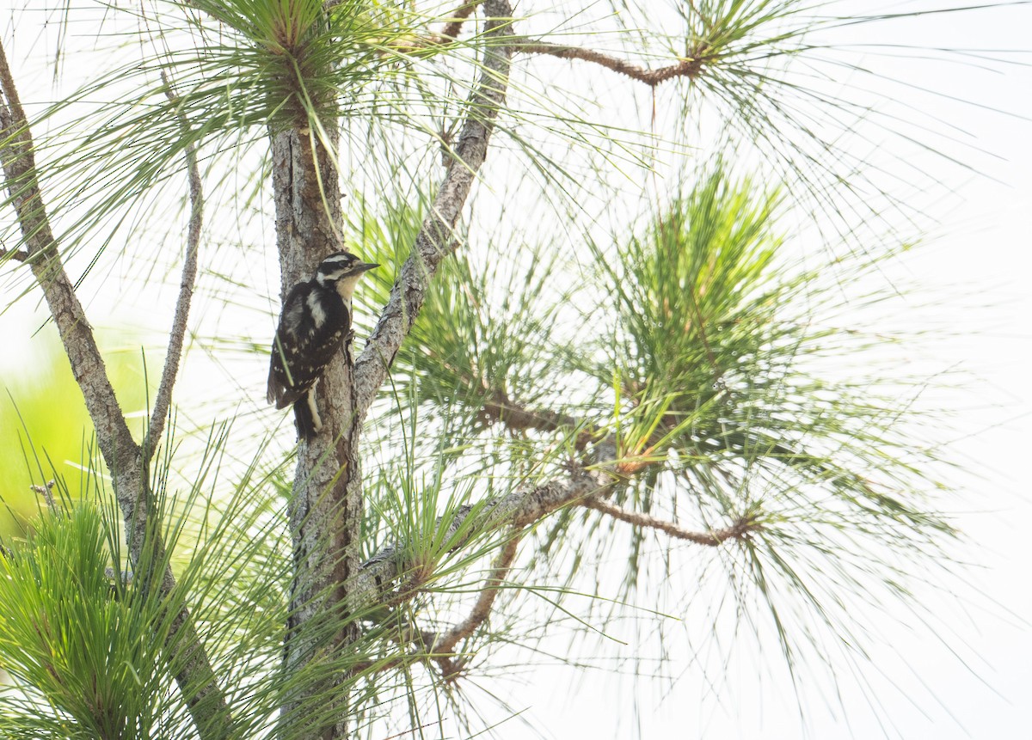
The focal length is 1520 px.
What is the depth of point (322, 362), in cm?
114.7
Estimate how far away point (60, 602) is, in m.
0.969
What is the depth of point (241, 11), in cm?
97.1
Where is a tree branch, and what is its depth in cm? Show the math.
Location: (184, 284)
Opposite edges: (153, 455), (165, 74)
Apparent size = √((165 − 153)² + (455 − 74)²) = 381 px
Actual size ≈ 27.0 cm
Depth = focal length × actual size / apparent size = 1520 × 27.0 / 381 = 107.7 cm
